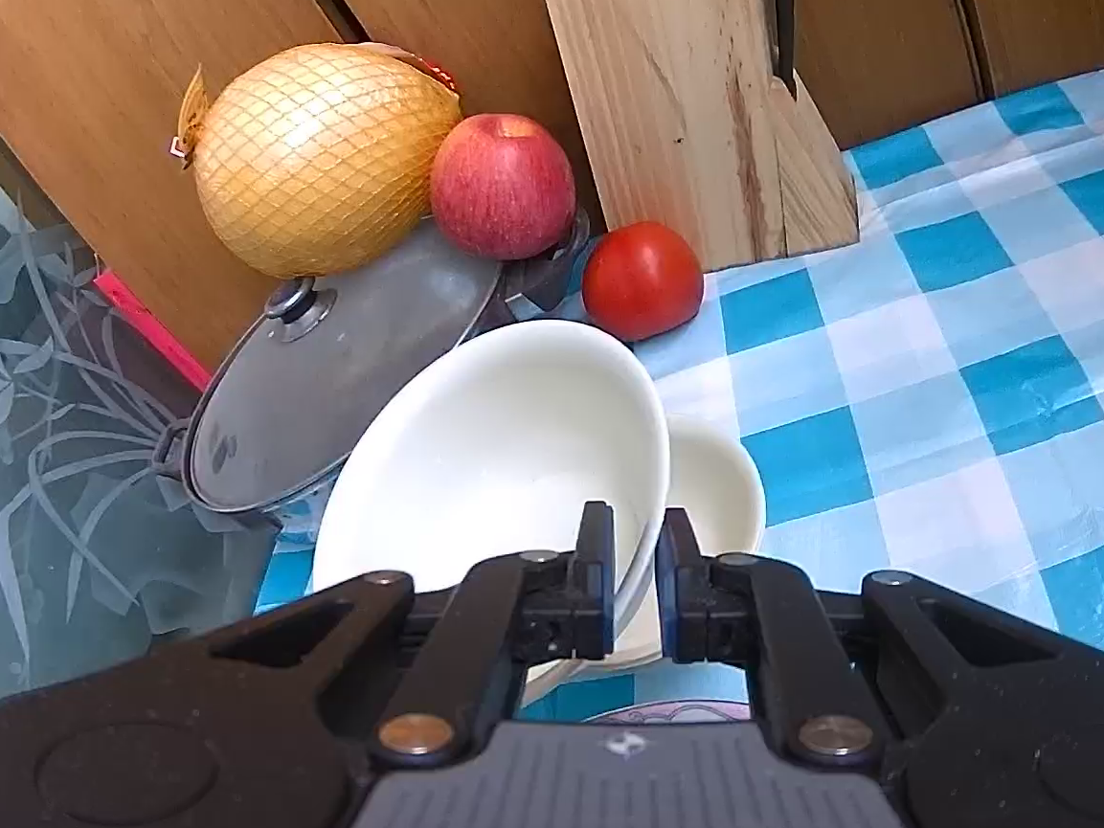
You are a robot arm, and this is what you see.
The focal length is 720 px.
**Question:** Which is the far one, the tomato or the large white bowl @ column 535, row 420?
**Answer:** tomato

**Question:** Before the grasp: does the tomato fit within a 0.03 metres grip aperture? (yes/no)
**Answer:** no

